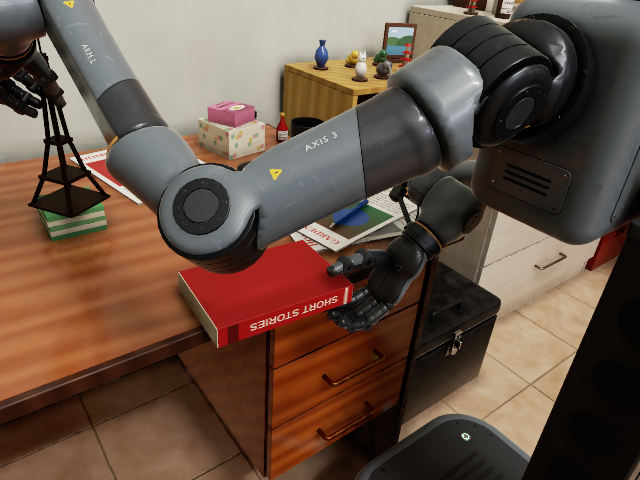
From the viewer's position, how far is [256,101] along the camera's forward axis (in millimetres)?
1416

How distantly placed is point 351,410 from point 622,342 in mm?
635

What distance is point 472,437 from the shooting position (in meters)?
1.144

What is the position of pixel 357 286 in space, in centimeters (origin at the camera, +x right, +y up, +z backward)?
(6.7, -8.3, -89.6)

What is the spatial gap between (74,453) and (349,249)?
98.7cm

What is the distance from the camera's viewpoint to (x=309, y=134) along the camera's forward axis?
463 mm

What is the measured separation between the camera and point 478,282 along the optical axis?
165.4 cm

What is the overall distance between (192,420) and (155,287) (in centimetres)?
83.3

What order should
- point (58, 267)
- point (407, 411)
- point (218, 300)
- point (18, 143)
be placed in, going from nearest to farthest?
point (218, 300), point (58, 267), point (18, 143), point (407, 411)

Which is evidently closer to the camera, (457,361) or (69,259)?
(69,259)

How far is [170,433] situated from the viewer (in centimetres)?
139.0

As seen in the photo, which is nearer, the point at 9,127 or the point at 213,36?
the point at 9,127

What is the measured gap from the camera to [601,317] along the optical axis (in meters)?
0.579

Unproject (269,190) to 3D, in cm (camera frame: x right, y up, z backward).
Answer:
(-4.5, 4.4, -44.7)

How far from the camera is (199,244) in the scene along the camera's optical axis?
1.441 ft

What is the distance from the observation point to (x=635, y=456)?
590mm

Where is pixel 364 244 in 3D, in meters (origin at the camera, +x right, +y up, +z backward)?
(0.078, -0.008, -0.887)

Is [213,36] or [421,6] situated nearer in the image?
[213,36]

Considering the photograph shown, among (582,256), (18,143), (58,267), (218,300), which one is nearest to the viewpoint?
(218,300)

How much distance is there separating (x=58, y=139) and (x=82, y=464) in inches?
35.95

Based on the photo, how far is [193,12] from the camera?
120.4 centimetres

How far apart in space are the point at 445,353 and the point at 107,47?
3.898ft

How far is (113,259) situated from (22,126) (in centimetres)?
51.8
